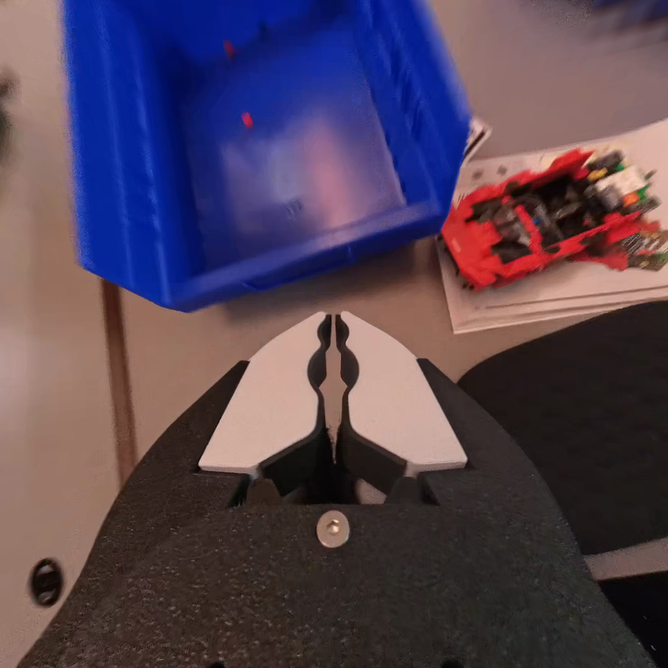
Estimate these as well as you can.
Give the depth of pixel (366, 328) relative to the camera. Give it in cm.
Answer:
11.3 cm
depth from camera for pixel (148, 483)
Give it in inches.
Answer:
2.4 in
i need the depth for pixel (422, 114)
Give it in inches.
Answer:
6.4 in
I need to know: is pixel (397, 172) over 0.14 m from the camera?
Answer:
Yes
